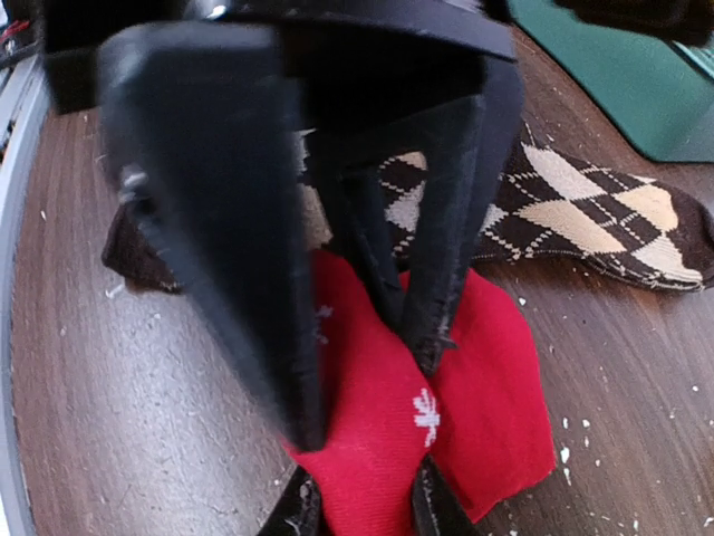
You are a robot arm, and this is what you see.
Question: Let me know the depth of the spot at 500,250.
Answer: 13.9 centimetres

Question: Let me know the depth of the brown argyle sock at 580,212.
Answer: 15.5 centimetres

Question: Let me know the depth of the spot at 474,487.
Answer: 8.9 centimetres

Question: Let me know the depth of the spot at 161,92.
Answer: 3.3 centimetres

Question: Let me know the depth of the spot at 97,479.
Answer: 8.7 centimetres

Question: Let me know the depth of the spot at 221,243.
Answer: 4.5 centimetres

